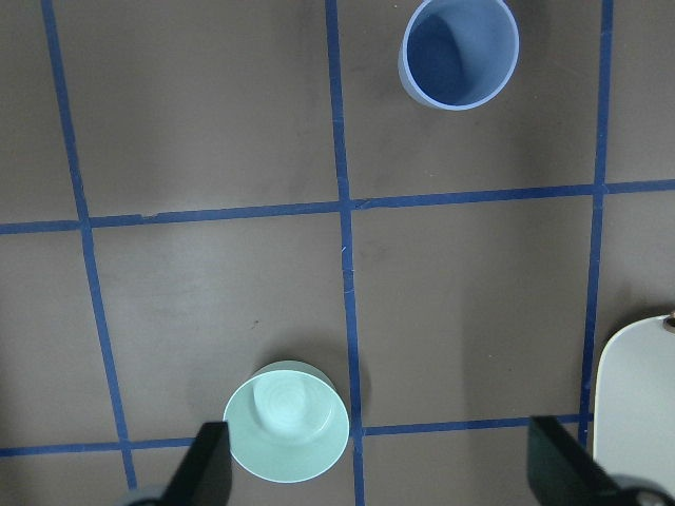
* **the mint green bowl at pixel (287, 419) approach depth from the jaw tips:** 13.0 in.
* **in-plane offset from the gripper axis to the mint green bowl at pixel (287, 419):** 2.6 in left; 5.9 in down.
